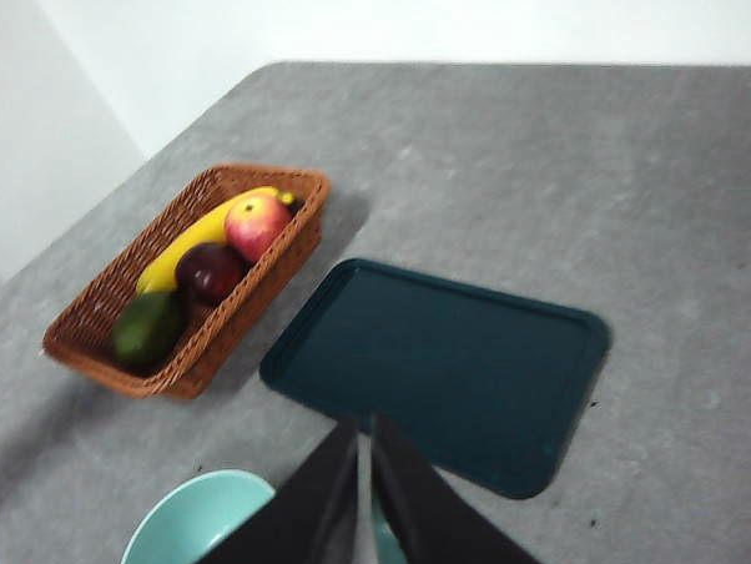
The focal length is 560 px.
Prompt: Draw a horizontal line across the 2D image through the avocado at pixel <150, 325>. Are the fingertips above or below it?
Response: below

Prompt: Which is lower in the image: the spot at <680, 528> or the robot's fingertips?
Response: the spot at <680, 528>

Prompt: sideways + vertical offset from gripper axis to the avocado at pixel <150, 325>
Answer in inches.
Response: left: 7.7 inches / down: 5.5 inches

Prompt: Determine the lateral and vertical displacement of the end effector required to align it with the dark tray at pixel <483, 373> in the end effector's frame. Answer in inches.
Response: right: 3.8 inches / down: 5.7 inches

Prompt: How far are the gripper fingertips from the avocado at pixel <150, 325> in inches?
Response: ~17.5 inches

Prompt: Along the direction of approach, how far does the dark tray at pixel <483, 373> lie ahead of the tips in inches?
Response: ~11.3 inches

